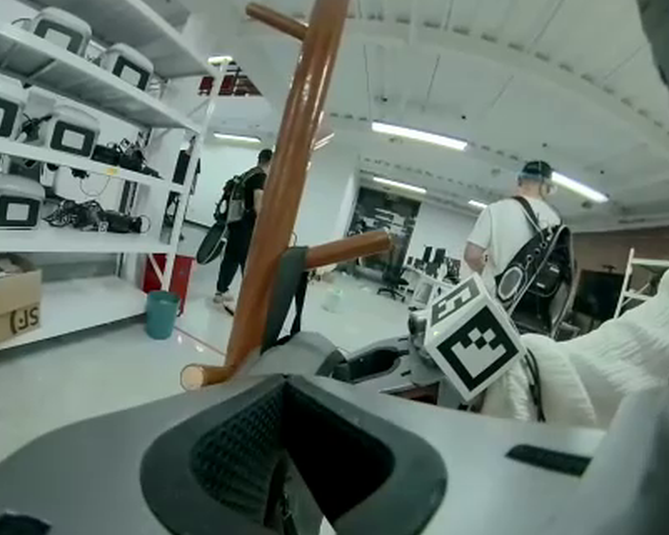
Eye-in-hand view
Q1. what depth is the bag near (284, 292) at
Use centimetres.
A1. 18.6cm.

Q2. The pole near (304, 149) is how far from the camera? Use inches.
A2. 7.2in.

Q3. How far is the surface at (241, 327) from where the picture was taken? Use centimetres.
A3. 19.2cm.

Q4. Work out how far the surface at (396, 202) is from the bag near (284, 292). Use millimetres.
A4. 5304mm.

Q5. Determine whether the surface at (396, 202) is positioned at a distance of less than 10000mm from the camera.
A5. Yep.

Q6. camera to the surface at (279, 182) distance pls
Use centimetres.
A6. 18.2cm.

